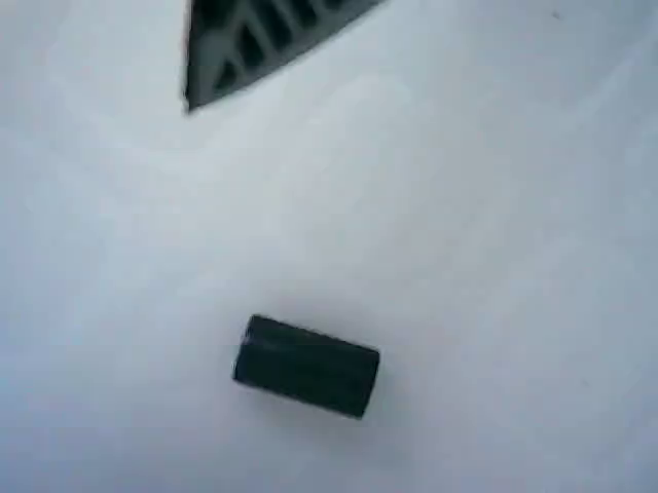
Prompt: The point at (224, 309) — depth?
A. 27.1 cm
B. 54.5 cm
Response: A

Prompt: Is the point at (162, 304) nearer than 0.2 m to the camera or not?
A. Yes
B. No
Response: B

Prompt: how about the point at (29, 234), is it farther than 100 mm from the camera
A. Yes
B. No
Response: A

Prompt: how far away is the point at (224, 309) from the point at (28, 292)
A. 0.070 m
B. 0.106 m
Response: B

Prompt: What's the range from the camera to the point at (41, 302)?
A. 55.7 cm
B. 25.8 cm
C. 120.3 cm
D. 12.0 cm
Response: B

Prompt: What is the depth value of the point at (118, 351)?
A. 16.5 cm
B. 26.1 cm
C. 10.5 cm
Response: B

